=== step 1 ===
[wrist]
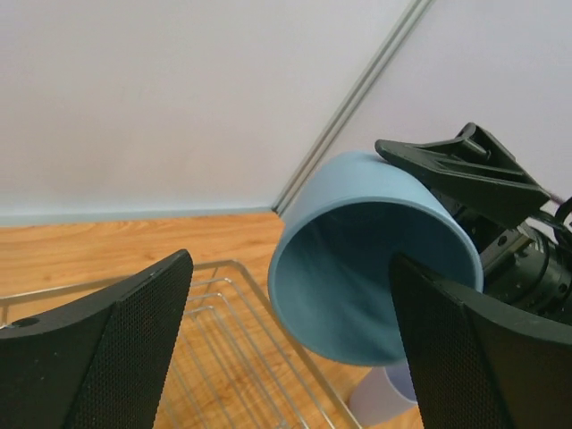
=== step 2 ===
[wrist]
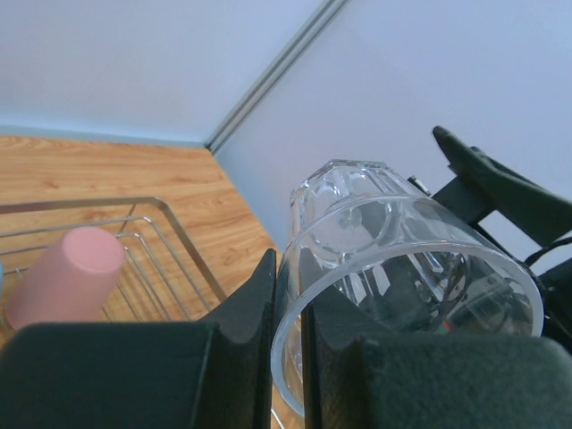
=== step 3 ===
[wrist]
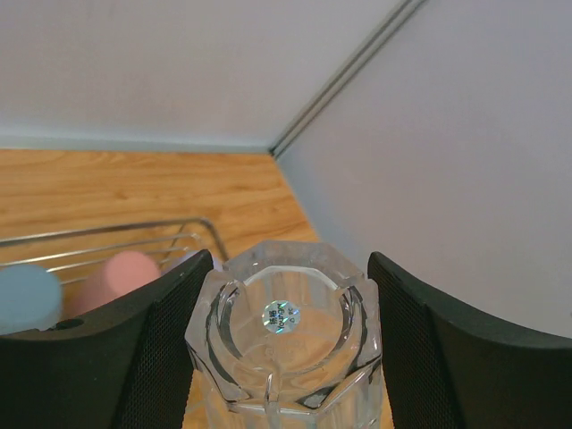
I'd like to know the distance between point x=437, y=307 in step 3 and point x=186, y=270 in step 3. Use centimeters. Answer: 8.3 cm
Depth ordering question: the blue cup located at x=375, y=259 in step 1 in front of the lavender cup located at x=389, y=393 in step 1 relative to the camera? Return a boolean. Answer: true
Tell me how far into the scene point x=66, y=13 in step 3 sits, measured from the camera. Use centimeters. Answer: 39.0 cm
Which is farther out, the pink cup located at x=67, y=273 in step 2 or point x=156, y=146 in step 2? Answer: point x=156, y=146 in step 2
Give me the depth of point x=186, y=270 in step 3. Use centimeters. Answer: 12.5 cm
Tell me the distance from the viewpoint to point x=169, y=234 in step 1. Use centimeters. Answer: 63.4 cm
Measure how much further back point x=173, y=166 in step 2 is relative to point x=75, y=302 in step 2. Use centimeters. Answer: 39.1 cm
